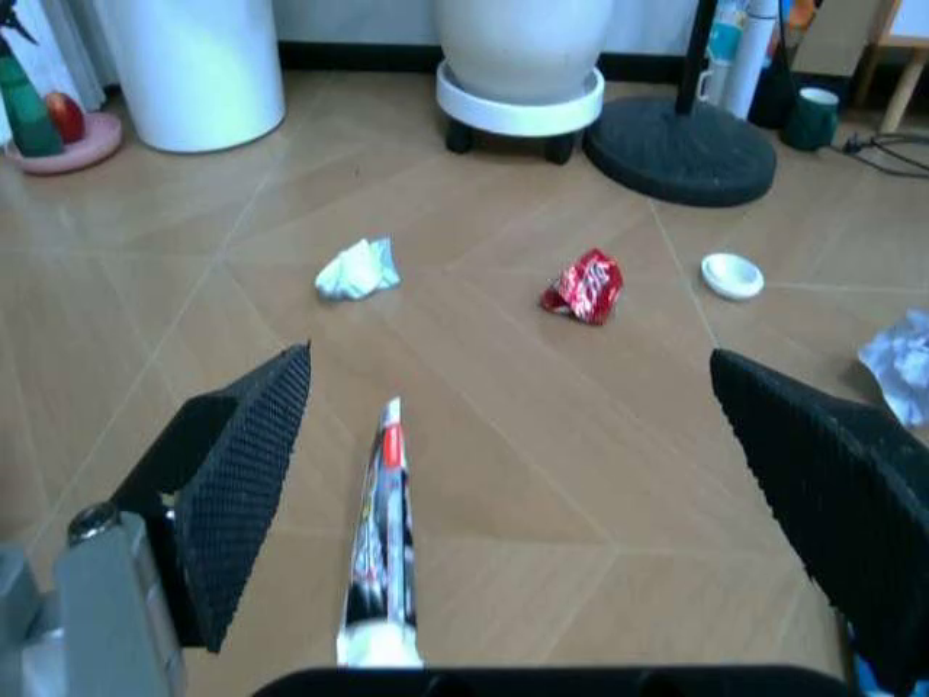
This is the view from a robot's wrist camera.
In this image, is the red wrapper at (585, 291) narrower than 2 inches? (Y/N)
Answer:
N.
